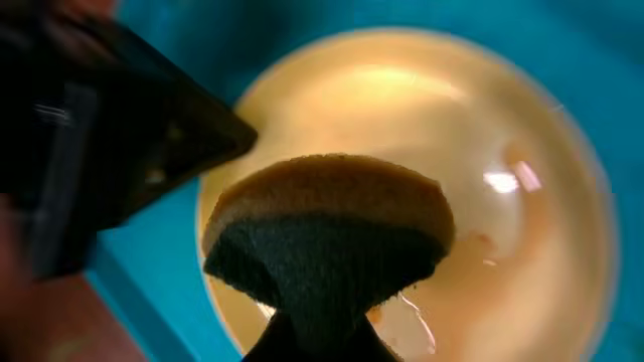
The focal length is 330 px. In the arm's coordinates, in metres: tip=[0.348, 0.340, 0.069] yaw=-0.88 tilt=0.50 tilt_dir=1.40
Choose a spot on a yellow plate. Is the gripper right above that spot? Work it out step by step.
Yellow plate: pixel (396, 95)
Spot straight below the gripper: (369, 241)
Gap right in the picture: about 0.012 m
Gap up in the picture: about 0.071 m
Picture right, in the arm's axes = (cos(yaw), sin(yaw)) = (cos(-0.88), sin(-0.88)) = (0.637, -0.771)
Picture up, in the arm's axes = (-sin(yaw), cos(yaw)) = (0.771, 0.637)
Move = gap right * picture right + gap up * picture up = 0.012 * (0.637, -0.771) + 0.071 * (0.771, 0.637) = (0.062, 0.036) m
Target = tip + move = (0.348, 0.340) + (0.062, 0.036) = (0.410, 0.376) m
Length of the move = sqrt(0.062^2 + 0.036^2) = 0.072 m
Lined up (within 0.02 m)? 0.072 >= 0.02, so no
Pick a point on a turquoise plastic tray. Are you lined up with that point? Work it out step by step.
Turquoise plastic tray: pixel (569, 39)
Spot straight below the gripper: (369, 241)
Gap right in the picture: about 0.081 m
Gap up in the picture: about 0.090 m
Picture right, in the arm's axes = (cos(yaw), sin(yaw)) = (cos(-0.88), sin(-0.88)) = (0.637, -0.771)
Picture up, in the arm's axes = (-sin(yaw), cos(yaw)) = (0.771, 0.637)
Move = gap right * picture right + gap up * picture up = 0.081 * (0.637, -0.771) + 0.090 * (0.771, 0.637) = (0.121, -0.005) m
Target = tip + move = (0.348, 0.340) + (0.121, -0.005) = (0.469, 0.335) m
Length of the move = sqrt(0.121^2 + (-0.005)^2) = 0.121 m
Lined up (within 0.02 m)? 0.121 >= 0.02, so no
